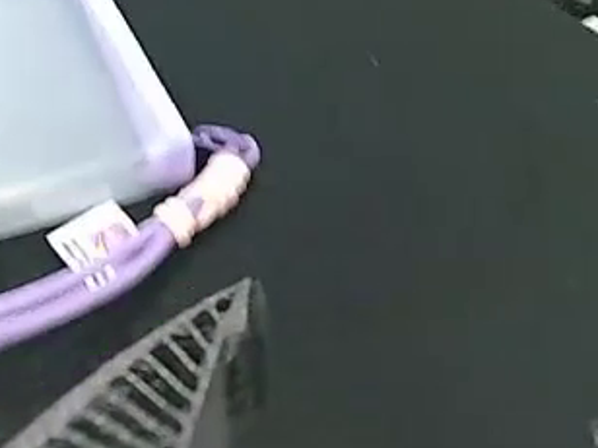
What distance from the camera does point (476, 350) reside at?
12.04 inches

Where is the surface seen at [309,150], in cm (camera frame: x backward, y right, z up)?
(-32.0, 0.4, 2.7)

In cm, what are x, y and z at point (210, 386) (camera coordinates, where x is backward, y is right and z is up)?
(-10.5, -1.0, -1.9)

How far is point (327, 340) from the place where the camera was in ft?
0.953

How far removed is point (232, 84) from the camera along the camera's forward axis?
0.323 meters

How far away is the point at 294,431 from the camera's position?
27.5 cm

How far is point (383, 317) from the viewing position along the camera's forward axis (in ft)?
0.984

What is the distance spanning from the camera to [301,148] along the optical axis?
0.319m

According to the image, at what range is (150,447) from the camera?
0.317ft

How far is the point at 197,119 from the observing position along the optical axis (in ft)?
1.029

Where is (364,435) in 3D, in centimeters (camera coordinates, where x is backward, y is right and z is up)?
(-28.1, 2.1, -6.7)

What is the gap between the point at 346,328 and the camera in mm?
294
